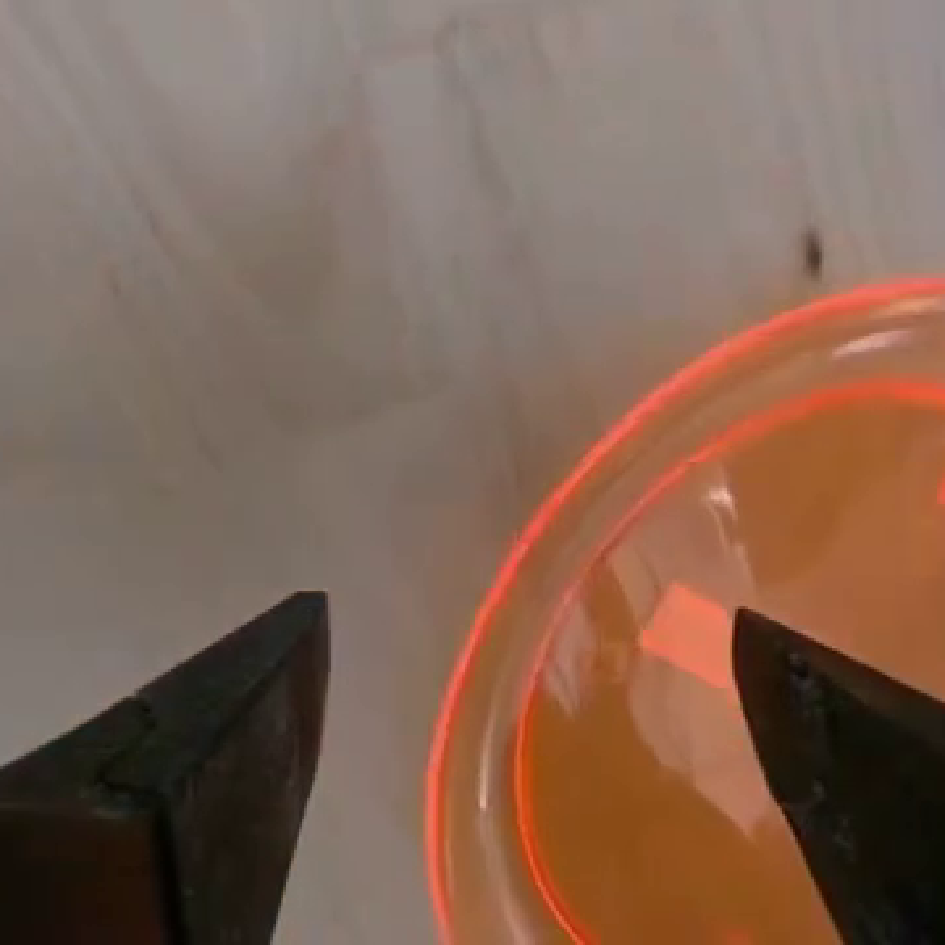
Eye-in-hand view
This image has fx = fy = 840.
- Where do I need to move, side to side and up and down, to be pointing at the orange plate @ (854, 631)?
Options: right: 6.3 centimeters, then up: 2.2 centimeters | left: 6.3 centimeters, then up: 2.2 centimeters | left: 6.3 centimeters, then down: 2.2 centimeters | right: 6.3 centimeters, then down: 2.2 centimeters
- right: 6.3 centimeters, then down: 2.2 centimeters
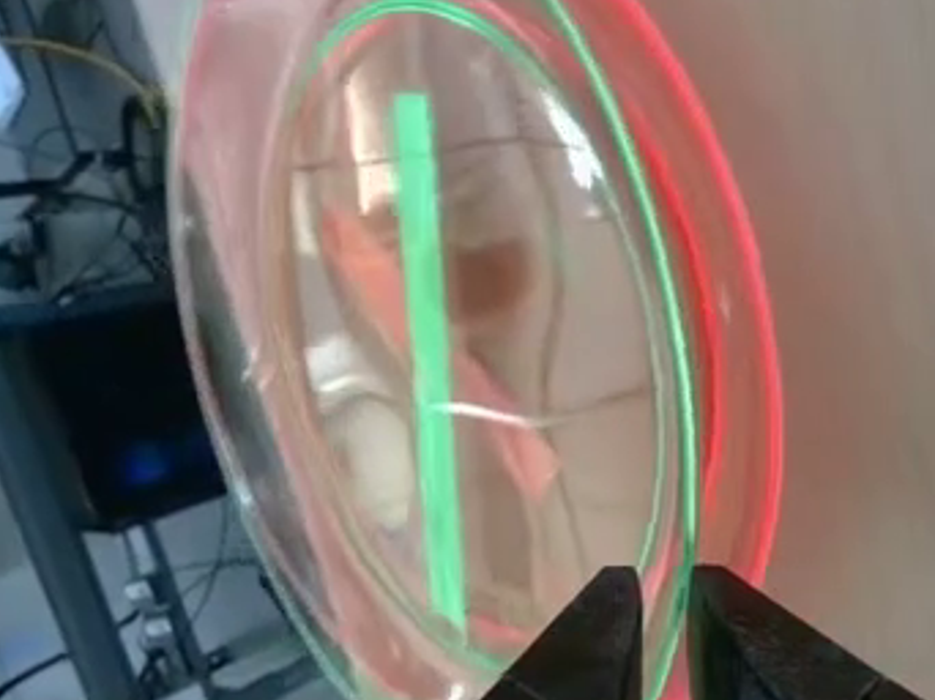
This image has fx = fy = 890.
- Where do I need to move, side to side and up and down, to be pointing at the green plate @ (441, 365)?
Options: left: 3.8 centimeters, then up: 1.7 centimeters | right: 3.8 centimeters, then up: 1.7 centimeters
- left: 3.8 centimeters, then up: 1.7 centimeters
